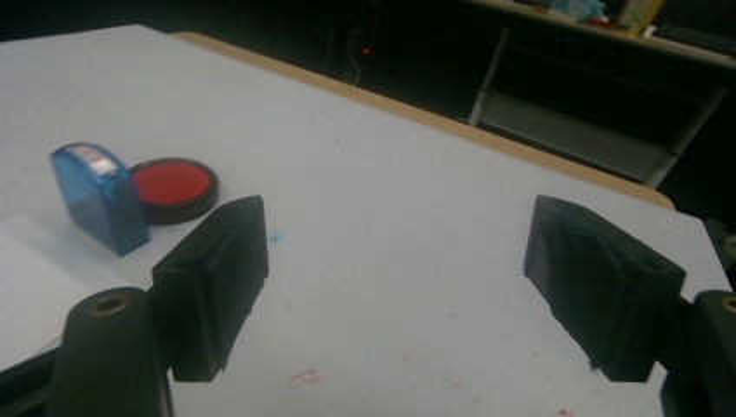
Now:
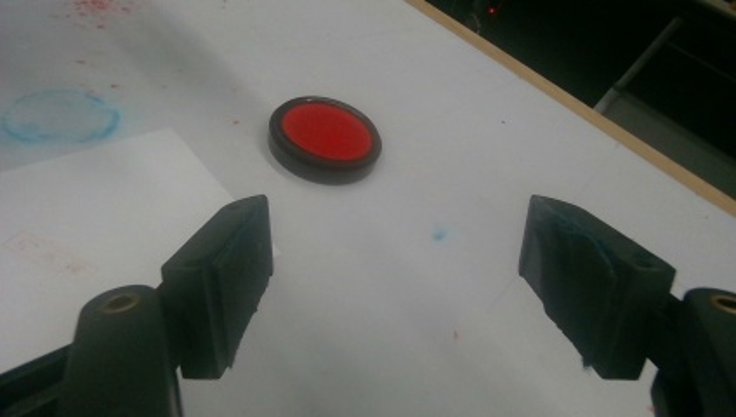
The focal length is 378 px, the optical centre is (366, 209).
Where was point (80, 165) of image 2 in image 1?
out of view
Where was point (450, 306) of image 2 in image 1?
[284, 285]
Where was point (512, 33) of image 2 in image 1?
[388, 67]
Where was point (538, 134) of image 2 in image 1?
[370, 142]
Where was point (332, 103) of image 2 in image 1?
[172, 160]
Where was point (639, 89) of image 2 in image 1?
[504, 87]
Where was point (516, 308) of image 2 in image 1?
[343, 273]
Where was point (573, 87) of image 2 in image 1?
[451, 99]
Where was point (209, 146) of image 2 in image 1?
[60, 220]
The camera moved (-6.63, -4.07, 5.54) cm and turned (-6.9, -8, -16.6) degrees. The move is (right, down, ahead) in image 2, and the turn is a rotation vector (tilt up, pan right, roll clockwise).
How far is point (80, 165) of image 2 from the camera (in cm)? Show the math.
In image 1: out of view, so can't triangulate
Depth ≈ 17.8 cm
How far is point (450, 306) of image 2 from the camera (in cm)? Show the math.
In image 1: (284, 285)
Lens distortion: small
Without the rotation = (284, 285) rotated by (6.9, 8, 16.6) degrees = (327, 220)
Shift in x = 327 - 450 = -123 px
Pixels from centre = 327 - 366 = -39 px
Depth = (focal length · move right - pixels from centre · move ahead) / shift = (378 · (-6.63) - (-39) · 5.54) / (-123) = (-2506.14 - (-216.06)) / (-123) = -2290.08 / (-123) = 18.6 cm
